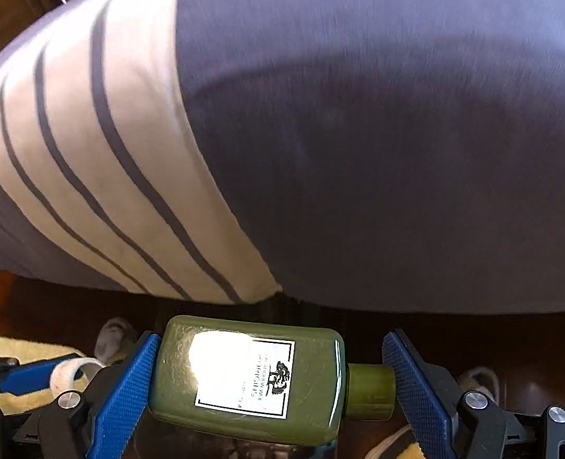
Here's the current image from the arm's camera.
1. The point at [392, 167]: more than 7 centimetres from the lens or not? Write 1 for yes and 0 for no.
1
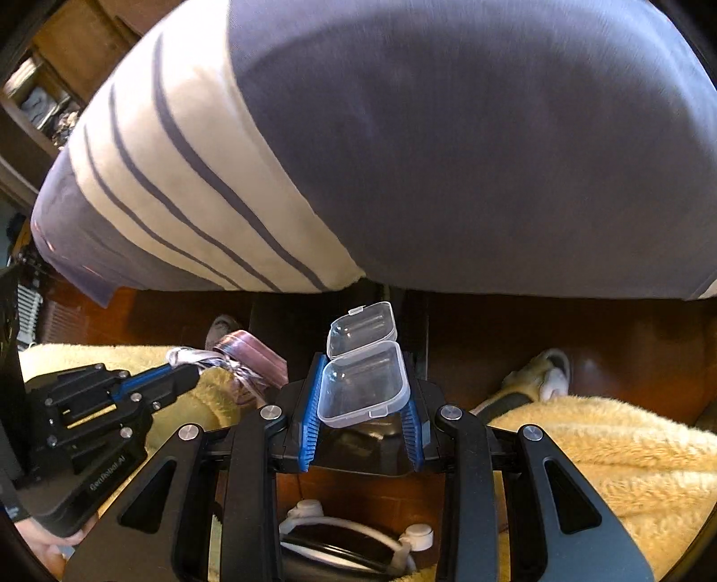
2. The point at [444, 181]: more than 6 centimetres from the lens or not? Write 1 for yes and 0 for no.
1
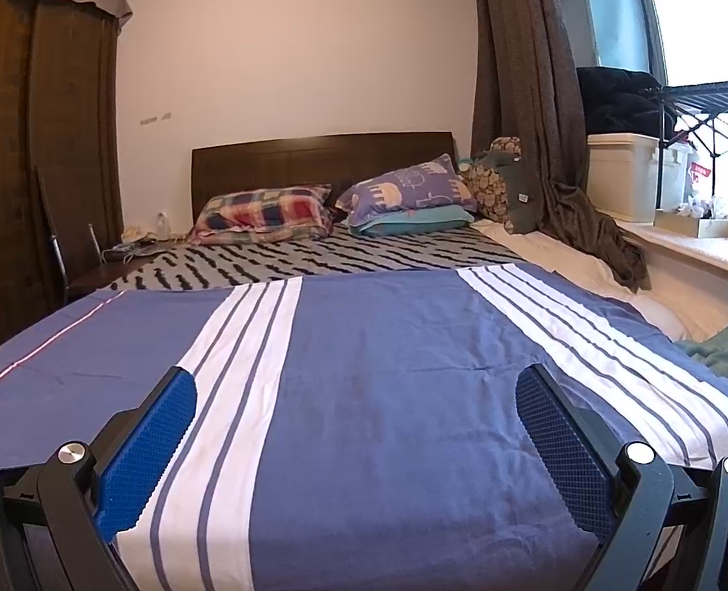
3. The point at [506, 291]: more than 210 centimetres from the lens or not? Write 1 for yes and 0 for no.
0
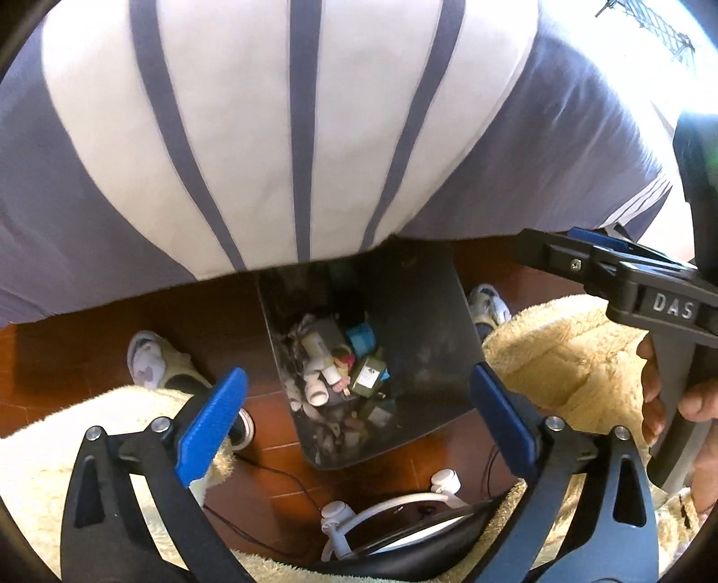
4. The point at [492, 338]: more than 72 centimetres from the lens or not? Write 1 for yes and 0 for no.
0
